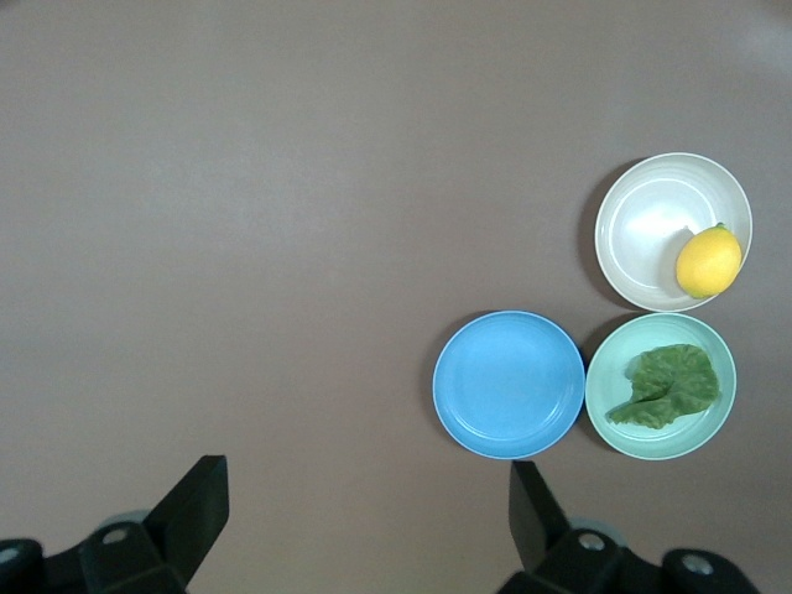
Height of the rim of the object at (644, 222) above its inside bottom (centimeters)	2.0 cm
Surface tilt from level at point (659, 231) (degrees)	0 deg
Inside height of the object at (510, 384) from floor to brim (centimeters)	1.5 cm
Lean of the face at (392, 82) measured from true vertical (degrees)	90 deg
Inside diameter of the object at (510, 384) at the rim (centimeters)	18.1 cm
